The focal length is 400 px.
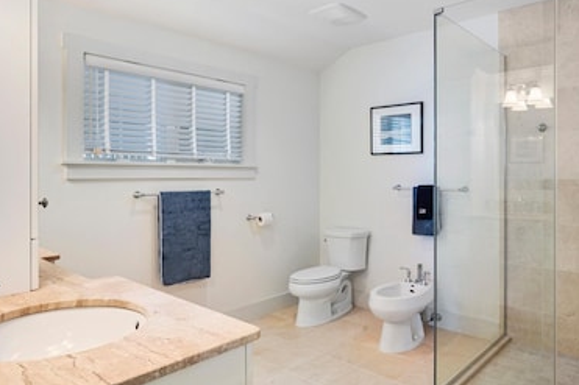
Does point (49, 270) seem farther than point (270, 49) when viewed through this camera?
No

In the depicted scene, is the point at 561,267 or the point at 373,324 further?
the point at 373,324

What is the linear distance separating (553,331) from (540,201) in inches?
28.8

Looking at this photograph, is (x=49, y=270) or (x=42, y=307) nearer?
(x=42, y=307)

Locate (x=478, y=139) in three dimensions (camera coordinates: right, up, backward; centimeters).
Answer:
(122, 34, -240)

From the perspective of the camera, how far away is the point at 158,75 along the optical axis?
2955 mm

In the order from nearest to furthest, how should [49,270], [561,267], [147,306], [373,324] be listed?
[147,306], [49,270], [561,267], [373,324]

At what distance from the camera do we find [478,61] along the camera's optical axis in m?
2.43

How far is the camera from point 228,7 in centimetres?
277

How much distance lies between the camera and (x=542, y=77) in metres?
2.16

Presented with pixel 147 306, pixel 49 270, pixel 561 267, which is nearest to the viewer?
pixel 147 306

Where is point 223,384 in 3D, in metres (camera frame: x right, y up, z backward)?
(-0.15, -0.48, -1.09)

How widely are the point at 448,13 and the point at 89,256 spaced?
269 centimetres

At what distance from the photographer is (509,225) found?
2388mm

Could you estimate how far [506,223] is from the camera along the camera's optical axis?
2.40 m

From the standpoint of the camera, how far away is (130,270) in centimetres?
293

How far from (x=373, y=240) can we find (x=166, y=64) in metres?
2.12

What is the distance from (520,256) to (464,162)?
2.28ft

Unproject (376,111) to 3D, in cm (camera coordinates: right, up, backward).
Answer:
(78, 71, -338)

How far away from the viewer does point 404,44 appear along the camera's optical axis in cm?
318

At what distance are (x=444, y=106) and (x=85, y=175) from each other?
88.8 inches

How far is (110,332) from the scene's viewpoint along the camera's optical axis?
141 cm

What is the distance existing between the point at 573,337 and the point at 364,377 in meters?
1.38
